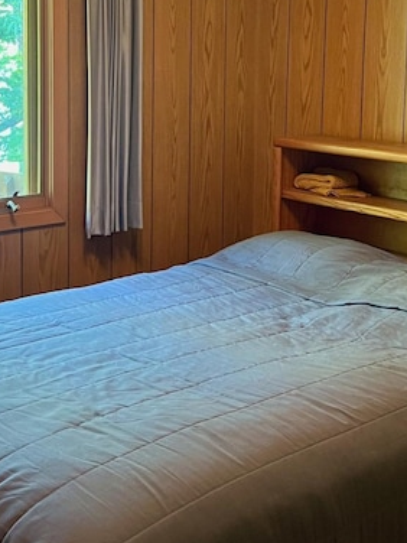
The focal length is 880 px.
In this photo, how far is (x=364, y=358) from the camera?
230 centimetres

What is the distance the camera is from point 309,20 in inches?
143

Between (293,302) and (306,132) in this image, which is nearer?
(293,302)

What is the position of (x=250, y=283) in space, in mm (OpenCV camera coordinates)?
(160, 37, 3017)

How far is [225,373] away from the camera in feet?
7.17

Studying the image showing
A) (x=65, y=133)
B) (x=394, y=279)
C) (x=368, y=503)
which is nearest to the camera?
(x=368, y=503)

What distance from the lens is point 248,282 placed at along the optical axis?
9.95ft

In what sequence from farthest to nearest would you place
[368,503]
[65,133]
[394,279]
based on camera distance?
[65,133] > [394,279] > [368,503]

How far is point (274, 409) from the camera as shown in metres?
1.97

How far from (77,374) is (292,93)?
2.03m

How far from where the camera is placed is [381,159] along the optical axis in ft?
10.5

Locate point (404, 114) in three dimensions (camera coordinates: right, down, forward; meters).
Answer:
(0.79, -0.61, 3.38)

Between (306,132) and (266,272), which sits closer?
(266,272)

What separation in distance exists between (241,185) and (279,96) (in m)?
0.44

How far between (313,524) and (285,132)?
7.72 ft

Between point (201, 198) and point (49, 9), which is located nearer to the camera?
point (49, 9)

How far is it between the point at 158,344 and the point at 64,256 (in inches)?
44.3

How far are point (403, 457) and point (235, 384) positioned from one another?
1.32 feet

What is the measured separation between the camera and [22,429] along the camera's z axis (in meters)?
1.87

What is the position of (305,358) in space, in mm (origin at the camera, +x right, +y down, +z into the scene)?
(260, 217, 2295)

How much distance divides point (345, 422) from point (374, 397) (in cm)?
14

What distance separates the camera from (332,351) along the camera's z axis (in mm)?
2362

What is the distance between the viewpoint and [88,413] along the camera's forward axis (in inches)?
76.6
